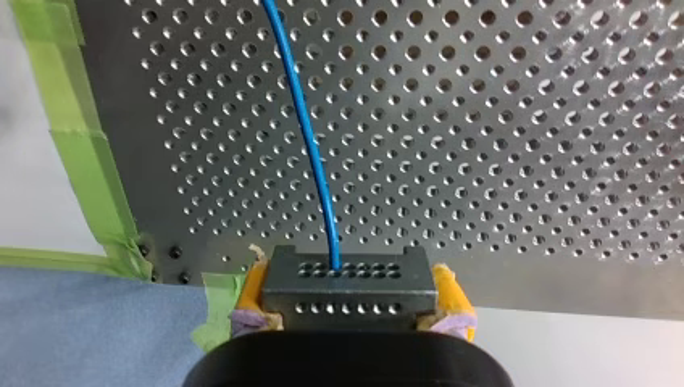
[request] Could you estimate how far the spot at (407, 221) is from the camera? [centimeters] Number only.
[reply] 36.6
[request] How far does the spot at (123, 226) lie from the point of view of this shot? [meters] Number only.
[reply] 0.408
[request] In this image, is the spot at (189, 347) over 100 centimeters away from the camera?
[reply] No
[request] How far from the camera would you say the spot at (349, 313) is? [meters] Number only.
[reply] 0.114
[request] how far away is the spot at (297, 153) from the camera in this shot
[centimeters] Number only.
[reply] 34.2
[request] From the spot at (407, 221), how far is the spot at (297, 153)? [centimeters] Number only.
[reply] 9.7
